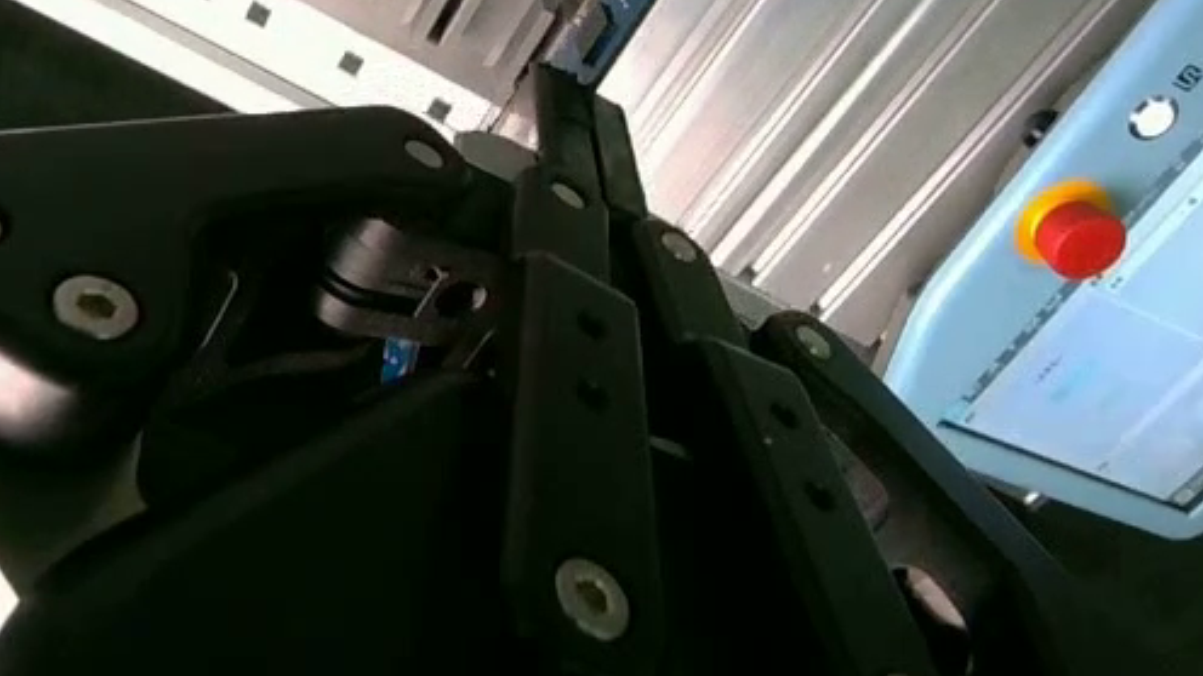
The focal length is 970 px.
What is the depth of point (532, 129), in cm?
15.1
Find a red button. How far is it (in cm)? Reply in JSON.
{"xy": [1078, 236], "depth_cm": 34.9}
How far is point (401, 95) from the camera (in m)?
0.381
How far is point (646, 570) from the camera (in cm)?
7.3
